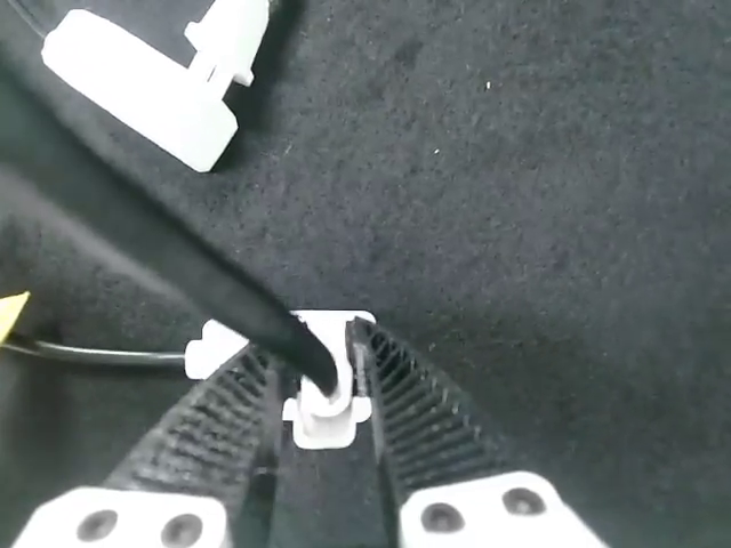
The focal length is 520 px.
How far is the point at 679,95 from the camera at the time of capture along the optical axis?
15.2 cm

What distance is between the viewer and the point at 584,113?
0.155 metres

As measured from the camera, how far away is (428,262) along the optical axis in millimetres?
160

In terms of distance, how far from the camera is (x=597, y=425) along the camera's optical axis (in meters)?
0.154

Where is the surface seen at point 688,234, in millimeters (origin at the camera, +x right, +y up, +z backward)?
(96, 9, -151)

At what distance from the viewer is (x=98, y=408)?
0.566 ft

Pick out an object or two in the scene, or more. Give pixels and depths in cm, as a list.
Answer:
- small white two-prong plug [326, 420]: 12.1 cm
- white socket block [144, 79]: 14.6 cm

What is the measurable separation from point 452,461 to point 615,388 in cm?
9.0

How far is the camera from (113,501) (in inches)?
2.97

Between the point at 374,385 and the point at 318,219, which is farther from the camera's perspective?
the point at 318,219

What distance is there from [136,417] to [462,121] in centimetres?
14.1

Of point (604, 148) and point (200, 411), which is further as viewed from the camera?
point (604, 148)

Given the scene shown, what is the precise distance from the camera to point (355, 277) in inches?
6.40

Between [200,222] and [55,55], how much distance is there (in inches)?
2.37

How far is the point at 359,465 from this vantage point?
0.532 ft

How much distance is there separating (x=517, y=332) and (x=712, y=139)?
3.10 inches

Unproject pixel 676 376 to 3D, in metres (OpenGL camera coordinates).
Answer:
(0.092, -0.032, -0.152)
